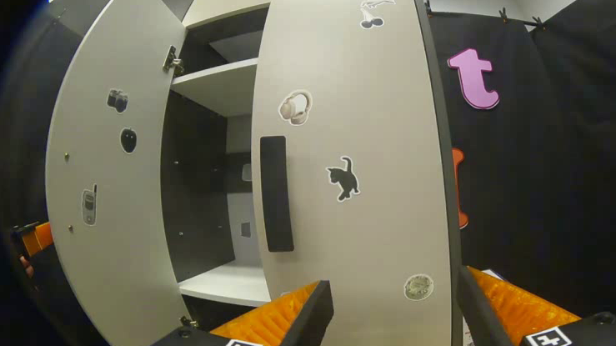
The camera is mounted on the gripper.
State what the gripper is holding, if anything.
The gripper doesn't appear to be holding anything.
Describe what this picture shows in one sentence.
A wrist or gripper camera looks at a light-coloured cabinet with one door open, stickers on its doors and dark fabric behind it.
Say the depth of the point at 517,0.
around 1.132 meters
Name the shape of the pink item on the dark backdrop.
A lowercase letter t
how far away is the white cabinet near 226,0 from the camera in this shot
around 0.462 meters
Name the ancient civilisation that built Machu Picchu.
The Inca
